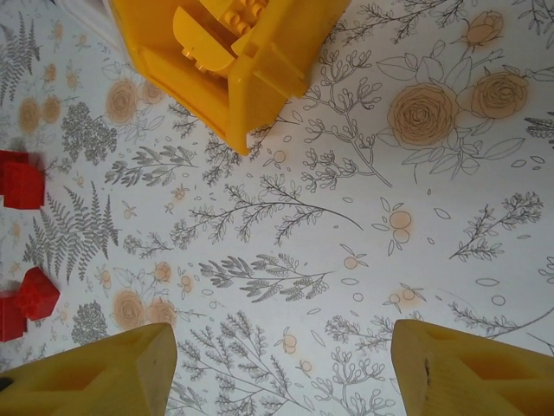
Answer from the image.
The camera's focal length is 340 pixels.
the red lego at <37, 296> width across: 3.8cm
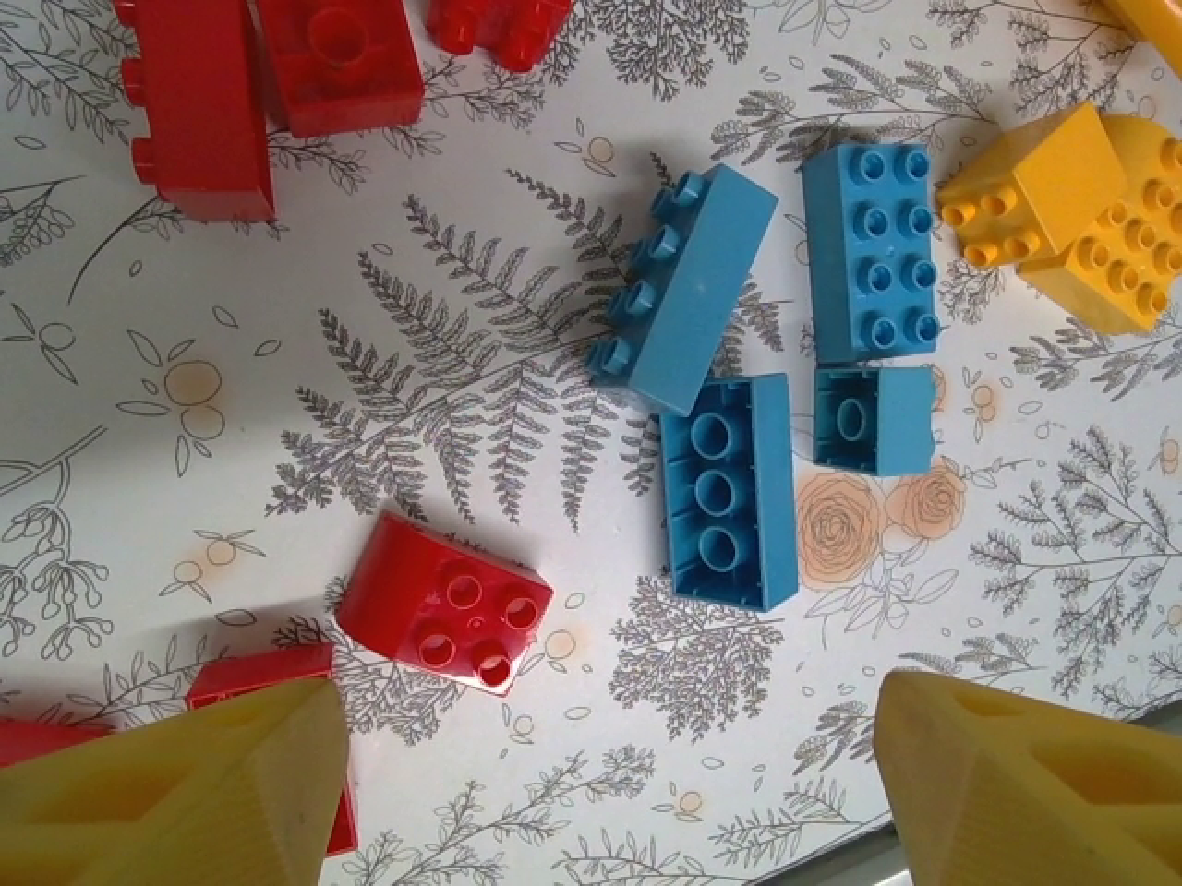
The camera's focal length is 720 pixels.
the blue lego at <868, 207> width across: 3.6cm
